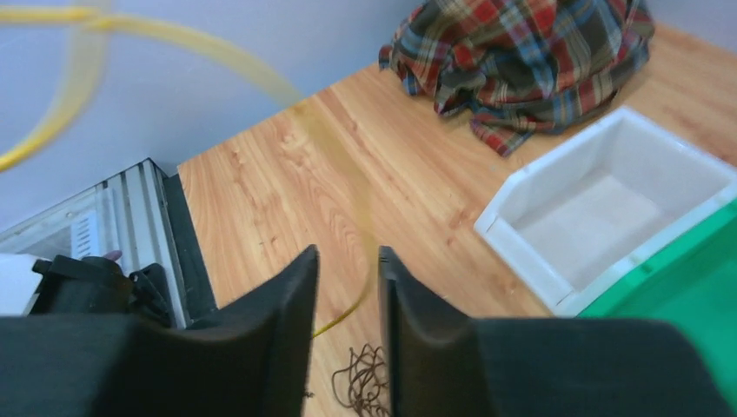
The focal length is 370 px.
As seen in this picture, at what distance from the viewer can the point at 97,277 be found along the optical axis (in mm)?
306

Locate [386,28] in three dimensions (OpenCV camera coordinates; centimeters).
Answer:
(3.6, -29.9, 62.5)

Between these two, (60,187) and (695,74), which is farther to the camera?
(60,187)

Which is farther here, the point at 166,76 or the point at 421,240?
the point at 166,76

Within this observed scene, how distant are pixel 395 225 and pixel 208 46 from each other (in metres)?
0.364

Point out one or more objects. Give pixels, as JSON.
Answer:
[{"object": "blurred yellow strand", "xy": [217, 54]}]

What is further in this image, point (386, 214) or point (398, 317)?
point (386, 214)

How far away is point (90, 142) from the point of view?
0.533 metres

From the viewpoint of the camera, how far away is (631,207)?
1.252 ft

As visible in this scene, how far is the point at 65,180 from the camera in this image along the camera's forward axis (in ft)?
1.815

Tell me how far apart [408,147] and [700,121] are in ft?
1.105

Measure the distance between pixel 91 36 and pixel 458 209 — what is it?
48.8 centimetres

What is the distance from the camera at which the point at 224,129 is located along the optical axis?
61.4cm

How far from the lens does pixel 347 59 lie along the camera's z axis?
0.627 meters

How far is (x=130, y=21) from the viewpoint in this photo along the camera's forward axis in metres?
0.458

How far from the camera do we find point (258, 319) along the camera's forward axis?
7.5 centimetres

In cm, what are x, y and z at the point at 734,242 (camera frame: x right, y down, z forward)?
(32.6, 3.2, 32.6)

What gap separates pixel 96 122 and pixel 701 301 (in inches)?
28.59
